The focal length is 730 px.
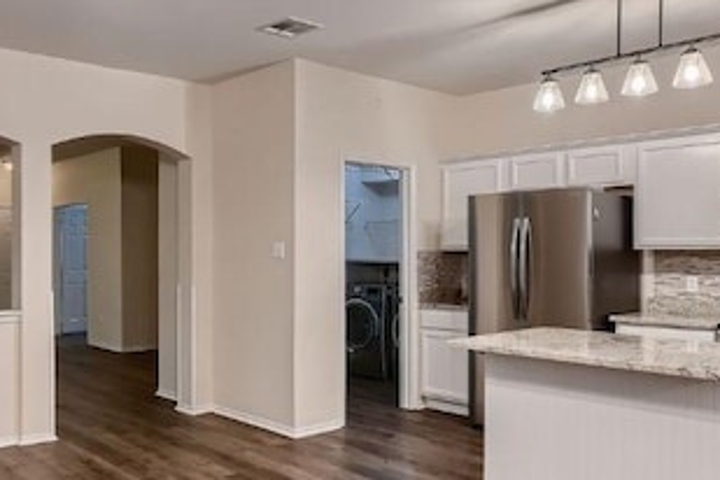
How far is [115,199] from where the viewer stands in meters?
8.54

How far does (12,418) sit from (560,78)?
14.8 feet

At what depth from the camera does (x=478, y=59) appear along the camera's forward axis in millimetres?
5180

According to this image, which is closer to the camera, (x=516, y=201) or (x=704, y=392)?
(x=704, y=392)

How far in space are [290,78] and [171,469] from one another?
268 centimetres

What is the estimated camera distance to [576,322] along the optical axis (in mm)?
5024

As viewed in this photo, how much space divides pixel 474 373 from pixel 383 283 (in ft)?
5.24

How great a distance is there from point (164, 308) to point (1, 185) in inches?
181

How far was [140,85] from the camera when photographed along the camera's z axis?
5166 mm

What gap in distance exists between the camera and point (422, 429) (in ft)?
17.4

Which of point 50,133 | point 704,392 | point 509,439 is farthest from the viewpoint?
point 50,133

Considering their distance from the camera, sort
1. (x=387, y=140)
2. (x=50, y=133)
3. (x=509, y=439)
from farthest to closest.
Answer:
(x=387, y=140), (x=50, y=133), (x=509, y=439)

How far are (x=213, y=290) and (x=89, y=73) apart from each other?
1.86m

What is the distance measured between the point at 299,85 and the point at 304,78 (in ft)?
0.23

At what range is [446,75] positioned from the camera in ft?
18.5

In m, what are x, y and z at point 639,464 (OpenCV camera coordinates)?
(1.13, 0.94, 3.27)

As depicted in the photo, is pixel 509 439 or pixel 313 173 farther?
pixel 313 173

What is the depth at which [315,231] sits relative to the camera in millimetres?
5102

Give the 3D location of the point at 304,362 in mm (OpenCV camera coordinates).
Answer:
(-404, 844, 5017)

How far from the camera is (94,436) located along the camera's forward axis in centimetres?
474

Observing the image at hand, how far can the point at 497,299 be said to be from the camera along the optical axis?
5399 millimetres

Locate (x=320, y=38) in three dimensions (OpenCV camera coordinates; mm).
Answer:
(-266, -1241, 4543)

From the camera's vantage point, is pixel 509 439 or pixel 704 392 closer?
pixel 704 392
